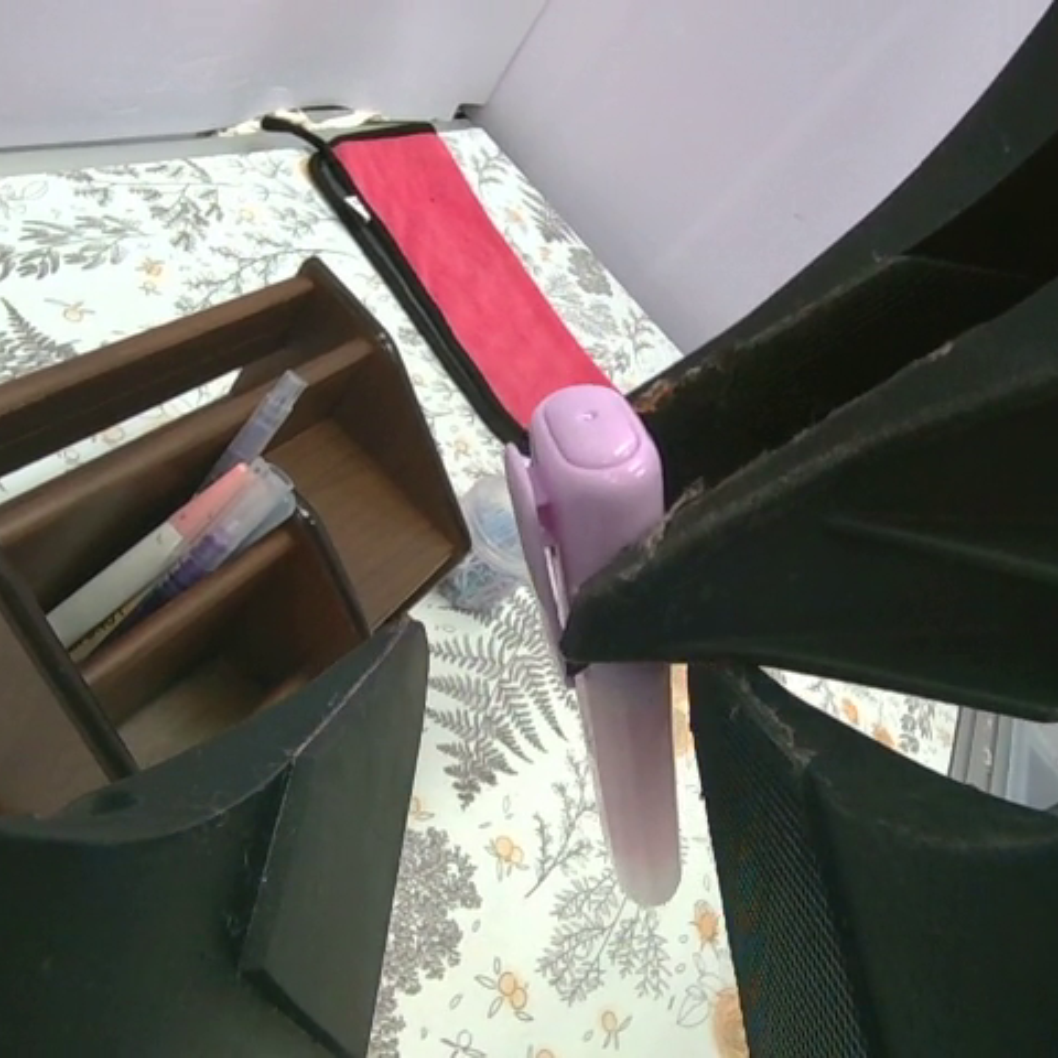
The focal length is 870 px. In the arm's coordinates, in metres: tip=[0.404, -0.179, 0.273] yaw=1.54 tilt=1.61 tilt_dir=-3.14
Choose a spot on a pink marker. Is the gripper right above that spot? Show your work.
Pink marker: pixel (587, 494)
Going straight down, the gripper lands at: (550, 641)
Offset right in the image ≈ -0.025 m (as if seen from straight overhead; perspective puts the point's pixel right of the landing spot)
Offset up in the image ≈ -0.013 m (as if seen from straight overhead; perspective puts the point's pixel above the landing spot)
Image right, in the arm's axes = (cos(yaw), sin(yaw)) = (cos(1.54), sin(1.54)) = (0.031, 1.000)
Image up, in the arm's axes = (-sin(yaw), cos(yaw)) = (-1.000, 0.031)
Move = offset right · image right + offset up · image up = -0.025 · (0.031, 1.000) + (-0.013) · (-1.000, 0.031) = (0.012, -0.025) m
Target = tip + move = (0.404, -0.179) + (0.012, -0.025) = (0.416, -0.204) m
Distance to move = √(0.012² + (-0.025)²) = 0.028 m
Lined up (within 0.02 m)? 0.028 ≥ 0.02, so no
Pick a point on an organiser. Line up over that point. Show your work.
Organiser: pixel (378, 530)
Going straight down, the gripper lands at: (550, 641)
Offset right in the image ≈ 0.020 m (as if seen from straight overhead; perspective puts the point's pixel left of the landing spot)
Offset up in the image ≈ 0.159 m
Image right, in the arm's axes = (cos(yaw), sin(yaw)) = (cos(1.54), sin(1.54)) = (0.031, 1.000)
Image up, in the arm's axes = (-sin(yaw), cos(yaw)) = (-1.000, 0.031)
Move = offset right · image right + offset up · image up = 0.020 · (0.031, 1.000) + 0.159 · (-1.000, 0.031) = (-0.158, 0.025) m
Target = tip + move = (0.404, -0.179) + (-0.158, 0.025) = (0.246, -0.154) m
Distance to move = √((-0.158)² + 0.025²) = 0.160 m
Lined up before the move (within 0.02 m)? 0.160 ≥ 0.02, so no
